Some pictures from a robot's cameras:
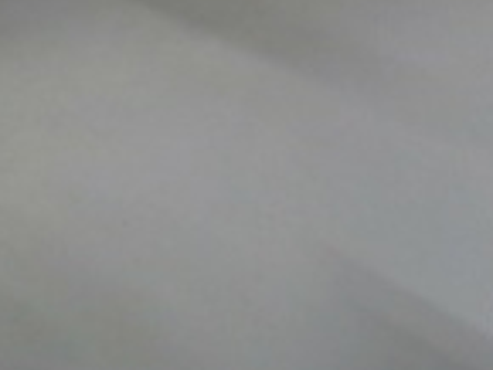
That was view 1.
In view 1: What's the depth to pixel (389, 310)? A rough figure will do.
16 centimetres

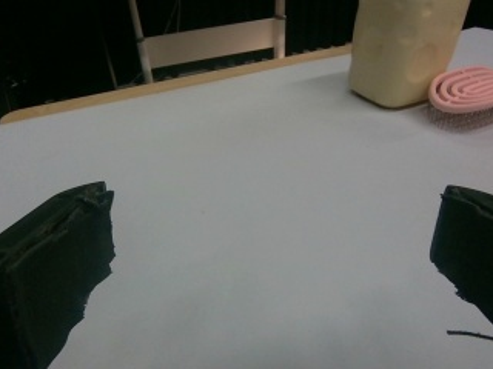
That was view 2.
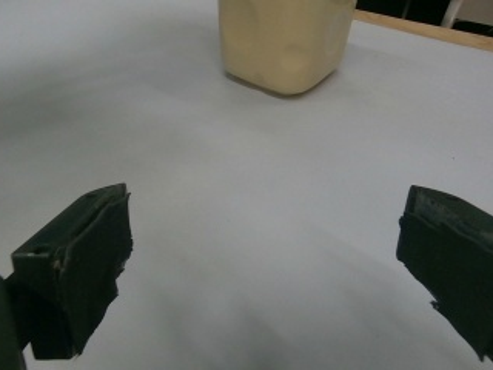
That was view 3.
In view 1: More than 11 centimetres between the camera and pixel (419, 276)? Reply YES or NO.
YES

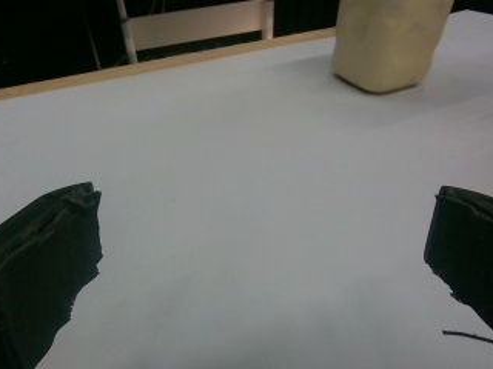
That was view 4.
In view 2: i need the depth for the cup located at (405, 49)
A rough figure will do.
32 centimetres

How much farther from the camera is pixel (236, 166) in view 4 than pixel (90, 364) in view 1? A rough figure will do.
12 centimetres

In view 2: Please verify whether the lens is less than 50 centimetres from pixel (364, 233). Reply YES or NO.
YES

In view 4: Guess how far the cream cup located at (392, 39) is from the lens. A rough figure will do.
31 centimetres

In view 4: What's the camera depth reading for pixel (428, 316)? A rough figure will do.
17 centimetres

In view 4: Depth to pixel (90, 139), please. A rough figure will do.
30 centimetres

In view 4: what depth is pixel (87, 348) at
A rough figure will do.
15 centimetres

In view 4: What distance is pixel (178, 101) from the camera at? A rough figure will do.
35 centimetres

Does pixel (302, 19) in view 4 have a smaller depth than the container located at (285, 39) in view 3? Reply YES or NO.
NO

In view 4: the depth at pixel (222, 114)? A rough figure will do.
33 centimetres

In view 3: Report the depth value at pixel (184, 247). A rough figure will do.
16 centimetres

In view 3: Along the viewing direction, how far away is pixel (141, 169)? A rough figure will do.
20 centimetres

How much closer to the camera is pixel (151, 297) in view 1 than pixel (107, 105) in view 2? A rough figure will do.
25 centimetres

